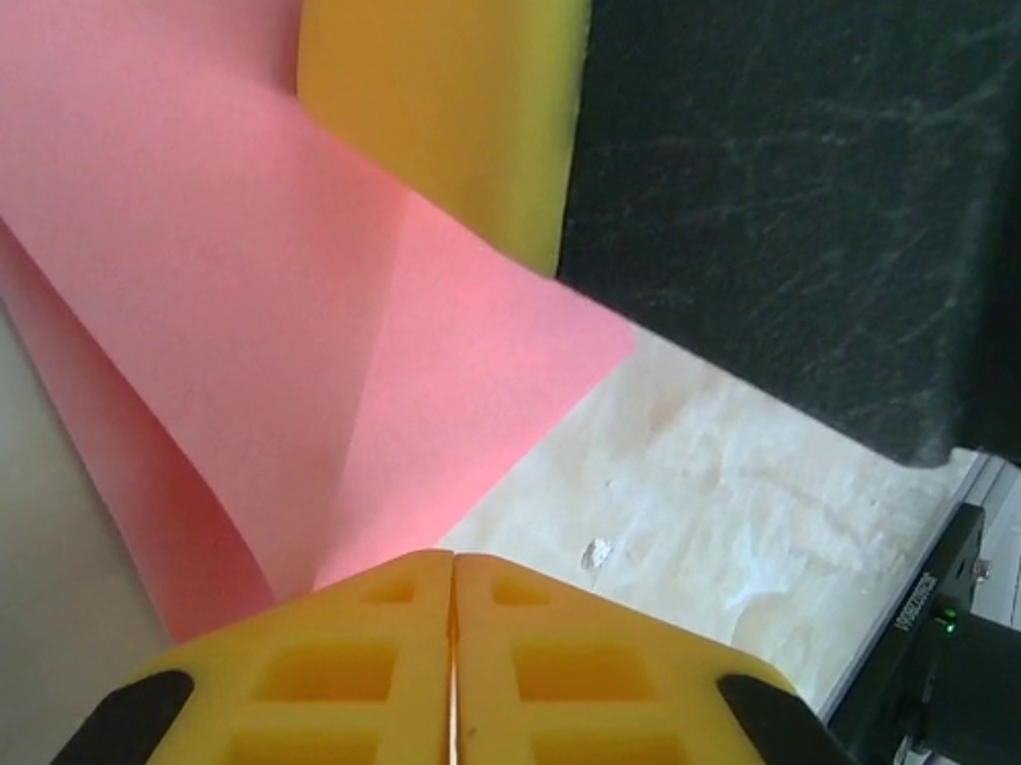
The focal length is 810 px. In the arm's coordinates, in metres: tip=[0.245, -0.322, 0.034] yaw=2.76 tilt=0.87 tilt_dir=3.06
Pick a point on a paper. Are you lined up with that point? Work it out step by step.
Paper: at (82, 3)
Spot straight below the gripper: (341, 531)
Error right in the picture ≈ -0.028 m
Error up in the picture ≈ 0.064 m
Picture right, in the arm's axes = (cos(yaw), sin(yaw)) = (cos(2.76), sin(2.76)) = (-0.928, 0.372)
Picture up, in the arm's axes = (-sin(yaw), cos(yaw)) = (-0.372, -0.928)
Move = error right · picture right + error up · picture up = -0.028 · (-0.928, 0.372) + 0.064 · (-0.372, -0.928) = (0.002, -0.070) m
Goal = tip + move = (0.245, -0.322) + (0.002, -0.070) = (0.247, -0.392) m
Distance to move = √(0.002² + (-0.070)²) = 0.070 m
Lined up (within 0.02 m)? 0.070 ≥ 0.02, so no
